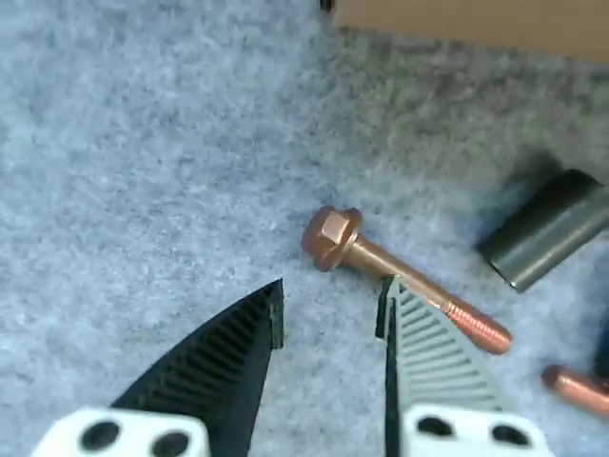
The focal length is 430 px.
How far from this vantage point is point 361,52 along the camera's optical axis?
11.1 cm

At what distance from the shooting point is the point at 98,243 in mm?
129

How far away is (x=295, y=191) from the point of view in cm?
12.2

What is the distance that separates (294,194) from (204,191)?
26 mm

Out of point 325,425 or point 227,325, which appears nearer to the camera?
point 227,325

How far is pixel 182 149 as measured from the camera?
120 mm

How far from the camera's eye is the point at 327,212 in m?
0.122

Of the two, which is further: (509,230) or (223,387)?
(509,230)

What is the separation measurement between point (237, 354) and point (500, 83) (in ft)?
0.313

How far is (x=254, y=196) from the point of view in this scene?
0.123 metres

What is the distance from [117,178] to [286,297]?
0.060 m

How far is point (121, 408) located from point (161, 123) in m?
0.072

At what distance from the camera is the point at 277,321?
0.118m

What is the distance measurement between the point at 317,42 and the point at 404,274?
0.225 ft

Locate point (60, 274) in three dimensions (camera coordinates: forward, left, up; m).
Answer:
(0.133, 0.073, -0.015)

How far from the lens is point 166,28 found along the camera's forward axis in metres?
0.110

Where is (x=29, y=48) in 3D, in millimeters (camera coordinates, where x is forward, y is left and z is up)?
(112, 69, 46)

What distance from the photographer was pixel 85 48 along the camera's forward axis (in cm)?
11.1

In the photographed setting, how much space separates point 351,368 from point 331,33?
0.332 ft

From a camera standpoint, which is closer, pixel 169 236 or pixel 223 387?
pixel 223 387

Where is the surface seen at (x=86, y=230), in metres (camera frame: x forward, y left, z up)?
(0.128, 0.062, -0.002)
